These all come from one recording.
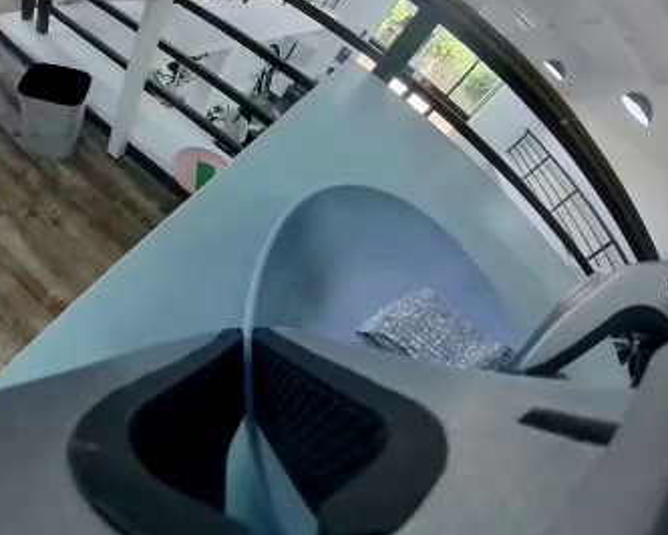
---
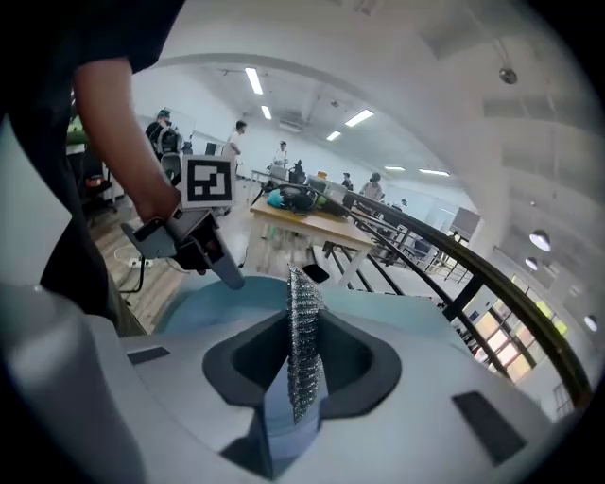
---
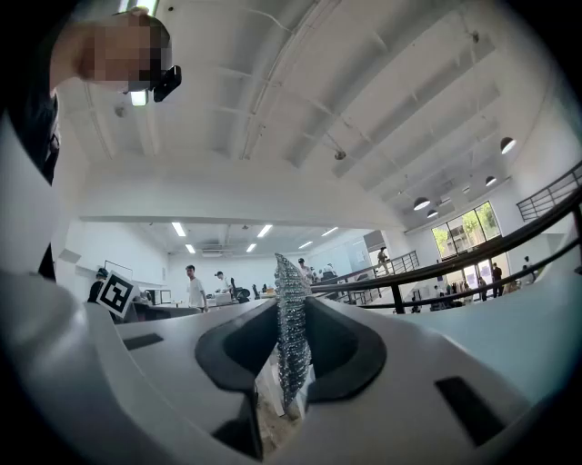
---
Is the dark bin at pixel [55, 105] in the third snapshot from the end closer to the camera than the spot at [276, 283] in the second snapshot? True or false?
false
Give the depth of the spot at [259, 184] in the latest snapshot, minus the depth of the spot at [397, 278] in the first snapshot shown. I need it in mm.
2214 millimeters
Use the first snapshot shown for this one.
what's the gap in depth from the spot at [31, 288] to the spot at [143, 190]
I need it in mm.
344 millimeters
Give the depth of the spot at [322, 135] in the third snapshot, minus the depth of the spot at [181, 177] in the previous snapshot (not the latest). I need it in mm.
2231 millimeters
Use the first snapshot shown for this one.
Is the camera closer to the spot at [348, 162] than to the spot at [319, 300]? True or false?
false
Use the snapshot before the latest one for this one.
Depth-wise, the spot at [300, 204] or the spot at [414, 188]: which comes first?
the spot at [300, 204]
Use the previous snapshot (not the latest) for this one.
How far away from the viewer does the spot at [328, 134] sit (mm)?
4537 millimeters
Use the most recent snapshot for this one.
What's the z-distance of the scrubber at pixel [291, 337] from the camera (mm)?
88 millimeters
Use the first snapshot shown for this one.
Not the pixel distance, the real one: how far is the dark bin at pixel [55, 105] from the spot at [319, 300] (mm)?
974 millimeters
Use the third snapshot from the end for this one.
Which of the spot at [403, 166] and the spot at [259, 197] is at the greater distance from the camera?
the spot at [403, 166]
